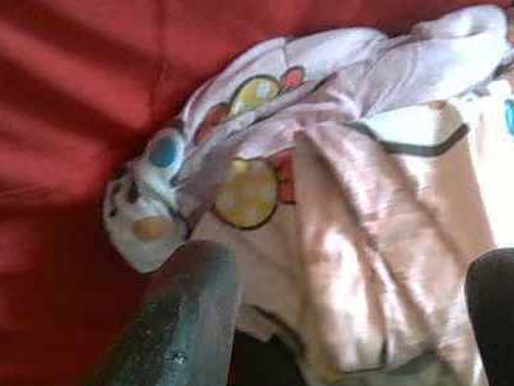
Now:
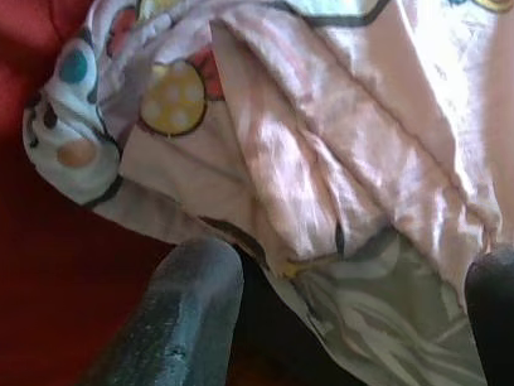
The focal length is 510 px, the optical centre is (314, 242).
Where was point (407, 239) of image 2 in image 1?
[448, 367]
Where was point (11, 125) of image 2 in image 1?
[96, 194]
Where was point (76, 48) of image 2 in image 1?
[168, 136]
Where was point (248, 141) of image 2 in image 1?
[311, 248]
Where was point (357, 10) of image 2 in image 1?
[430, 141]
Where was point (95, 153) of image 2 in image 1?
[166, 230]
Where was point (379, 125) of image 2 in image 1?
[437, 252]
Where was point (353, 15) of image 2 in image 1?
[426, 145]
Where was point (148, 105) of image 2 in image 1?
[222, 195]
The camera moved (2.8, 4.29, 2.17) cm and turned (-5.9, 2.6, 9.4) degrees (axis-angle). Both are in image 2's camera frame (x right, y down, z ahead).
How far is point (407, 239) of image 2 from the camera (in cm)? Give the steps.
Same point in image 1: (448, 367)
Lens distortion: small
With the camera's turn undone = (448, 367) rotated by (5.9, -2.6, -9.4) degrees = (435, 291)
Parallax in y = 291 - 239 = 52 px
Pixels from centre = 291 - 242 = 49 px
Depth = (focal length * move down - pixels from centre * move ahead) / parallax = (510 * 4.29 - 49 * 2.17) / 52 = (2187.9 - 106.33) / 52 = 2081.57 / 52 = 40.0 cm
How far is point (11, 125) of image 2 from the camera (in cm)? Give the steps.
Same point in image 1: (96, 194)
Lens distortion: small
With the camera's turn undone = (96, 194) rotated by (5.9, -2.6, -9.4) degrees = (56, 179)
Parallax in y = 179 - 125 = 54 px
Pixels from centre = 179 - 242 = -63 px
Depth = (focal length * move down - pixels from centre * move ahead) / parallax = (510 * 4.29 - (-63) * 2.17) / 54 = (2187.9 - (-136.71)) / 54 = 2324.61 / 54 = 43.0 cm
